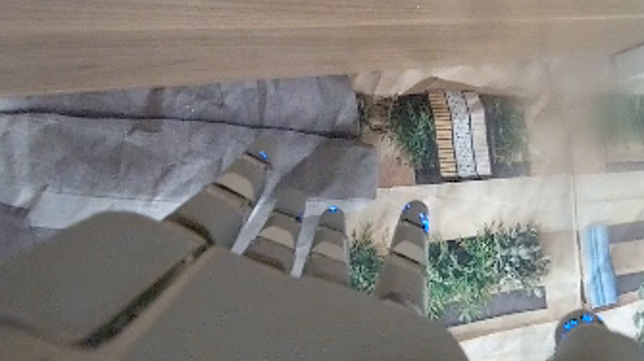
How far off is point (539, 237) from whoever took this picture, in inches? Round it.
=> 24 inches
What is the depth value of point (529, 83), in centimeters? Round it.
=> 64 centimeters
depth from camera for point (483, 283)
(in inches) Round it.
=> 24 inches
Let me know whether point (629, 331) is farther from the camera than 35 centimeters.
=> Yep
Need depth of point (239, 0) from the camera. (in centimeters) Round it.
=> 32 centimeters
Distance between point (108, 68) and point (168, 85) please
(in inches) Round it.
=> 3 inches
